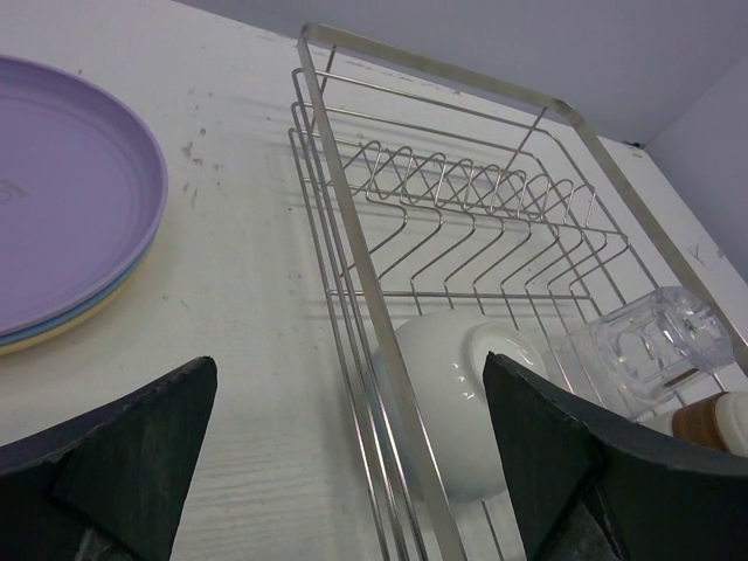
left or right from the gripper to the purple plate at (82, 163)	left
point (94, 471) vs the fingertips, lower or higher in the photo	lower
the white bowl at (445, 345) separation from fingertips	4 inches
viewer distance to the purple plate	11 inches
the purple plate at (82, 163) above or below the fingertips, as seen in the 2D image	above
